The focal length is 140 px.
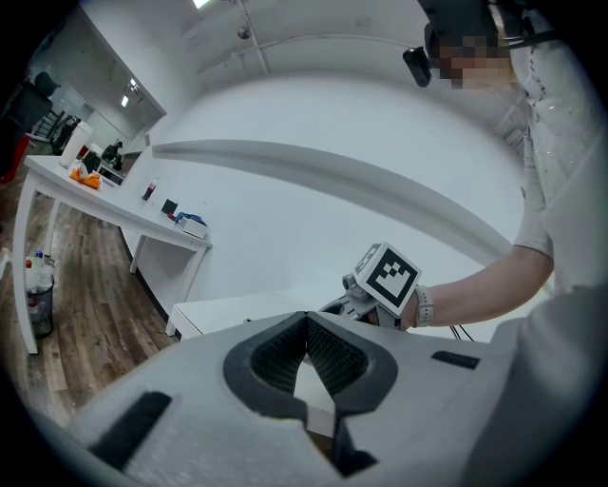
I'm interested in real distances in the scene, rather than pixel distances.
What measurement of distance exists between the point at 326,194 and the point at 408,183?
1.524ft

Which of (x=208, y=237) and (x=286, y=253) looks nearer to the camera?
(x=286, y=253)

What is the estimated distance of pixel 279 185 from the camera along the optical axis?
888 mm

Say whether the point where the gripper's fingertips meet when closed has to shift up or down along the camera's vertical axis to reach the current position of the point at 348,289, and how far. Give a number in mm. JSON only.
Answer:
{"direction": "down", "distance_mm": 23}

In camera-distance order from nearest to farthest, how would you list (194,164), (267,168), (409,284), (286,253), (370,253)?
1. (409,284)
2. (370,253)
3. (286,253)
4. (267,168)
5. (194,164)

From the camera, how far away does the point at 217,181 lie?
3.276ft

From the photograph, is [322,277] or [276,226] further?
[276,226]

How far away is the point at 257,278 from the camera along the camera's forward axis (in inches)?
29.24

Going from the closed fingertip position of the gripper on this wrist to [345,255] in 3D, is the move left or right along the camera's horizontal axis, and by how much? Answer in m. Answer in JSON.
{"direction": "right", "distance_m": 0.203}

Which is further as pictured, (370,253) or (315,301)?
(315,301)

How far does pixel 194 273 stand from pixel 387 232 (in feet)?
3.882

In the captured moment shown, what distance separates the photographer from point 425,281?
618mm

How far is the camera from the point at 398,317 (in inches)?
5.51

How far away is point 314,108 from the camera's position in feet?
2.777

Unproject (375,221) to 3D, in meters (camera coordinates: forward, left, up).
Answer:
(0.742, -0.397, 0.114)

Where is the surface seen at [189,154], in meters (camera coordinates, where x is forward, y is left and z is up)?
(1.230, 1.311, 0.998)

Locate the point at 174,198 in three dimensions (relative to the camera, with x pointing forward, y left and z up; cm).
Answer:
(105.7, 123.3, 41.2)

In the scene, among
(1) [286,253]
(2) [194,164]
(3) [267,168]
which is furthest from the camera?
(2) [194,164]

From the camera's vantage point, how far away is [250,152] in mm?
978

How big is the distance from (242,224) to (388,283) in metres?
0.861

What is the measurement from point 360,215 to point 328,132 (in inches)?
21.45

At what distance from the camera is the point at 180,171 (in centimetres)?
116.8

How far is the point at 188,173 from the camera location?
111.8 centimetres

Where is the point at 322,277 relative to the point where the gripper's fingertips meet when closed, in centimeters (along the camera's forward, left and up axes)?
(59.2, -8.4, -12.5)

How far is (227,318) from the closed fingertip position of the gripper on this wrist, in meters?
0.161

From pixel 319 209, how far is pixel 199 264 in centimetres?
84.1

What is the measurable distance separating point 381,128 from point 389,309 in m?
1.041
